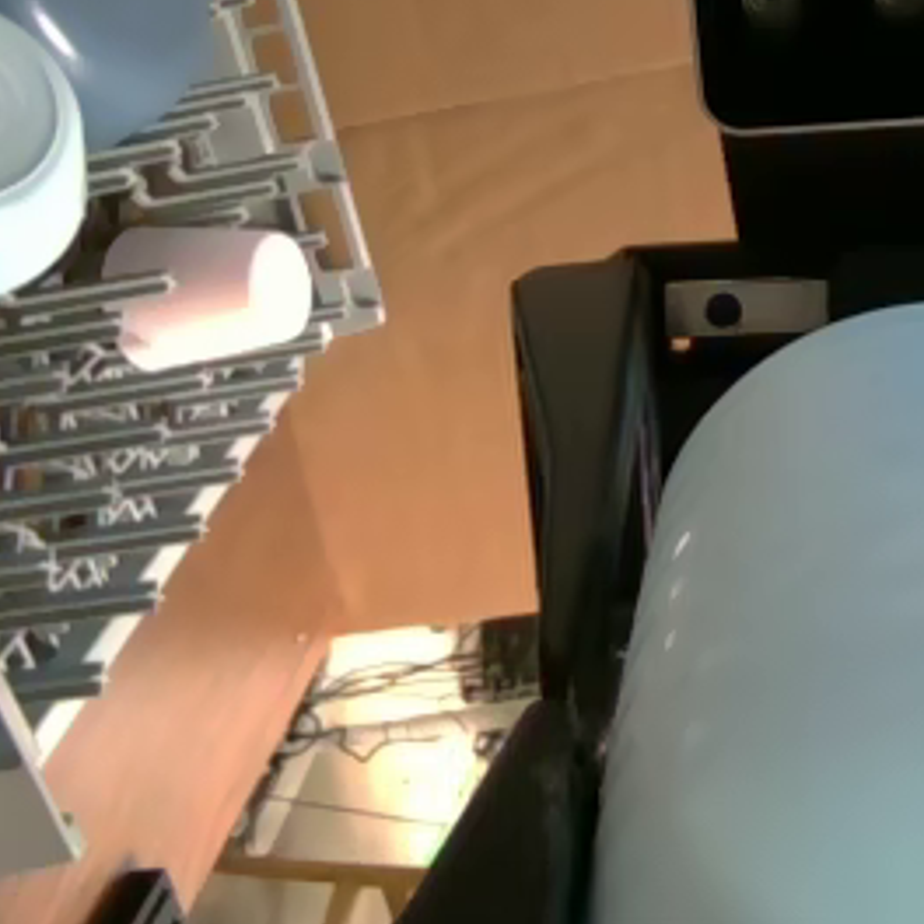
Query: Which direction must the pink cup @ (204,292) be moved, horizontally, to be centred in the photograph?
Result: Right.
Query: With fingers that open to 44 mm, is the pink cup @ (204,292) narrow enough for the gripper to close around it? (yes/no)
Result: No.
